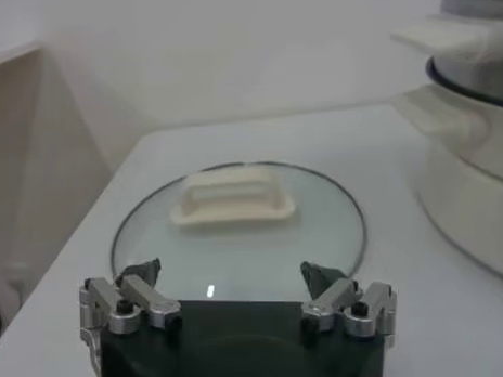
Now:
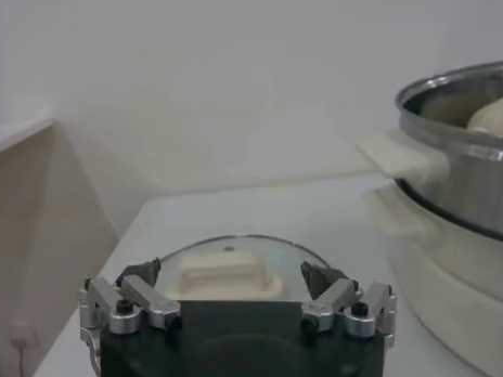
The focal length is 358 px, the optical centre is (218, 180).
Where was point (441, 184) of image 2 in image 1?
[497, 64]
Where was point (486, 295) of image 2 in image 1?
out of view
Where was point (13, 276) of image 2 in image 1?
[7, 217]
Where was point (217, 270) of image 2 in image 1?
[225, 186]
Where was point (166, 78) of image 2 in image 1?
out of view
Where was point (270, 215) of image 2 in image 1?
[277, 143]
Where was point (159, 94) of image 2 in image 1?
[157, 13]
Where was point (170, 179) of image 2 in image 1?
[169, 110]
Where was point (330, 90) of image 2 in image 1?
[345, 8]
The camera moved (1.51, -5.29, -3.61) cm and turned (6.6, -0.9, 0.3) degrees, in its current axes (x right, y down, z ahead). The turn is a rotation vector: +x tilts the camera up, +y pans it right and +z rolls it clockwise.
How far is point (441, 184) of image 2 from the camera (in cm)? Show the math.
In image 1: (497, 64)
Lens distortion: small
With the camera's turn undone = (497, 64) rotated by (-6.6, 0.9, -0.3) degrees = (497, 106)
Shift in y = 106 - 184 = -78 px
Pixels from centre = 106 - 180 = -74 px
Depth = (focal length · move down - pixels from centre · move ahead) / shift = (358 · (-5.29) - (-74) · (-3.61)) / (-78) = (-1893.82 - 267.14) / (-78) = -2160.96 / (-78) = 27.7 cm
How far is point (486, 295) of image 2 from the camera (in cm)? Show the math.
In image 1: out of view, so can't triangulate
Depth by eye ≈ 27.2 cm
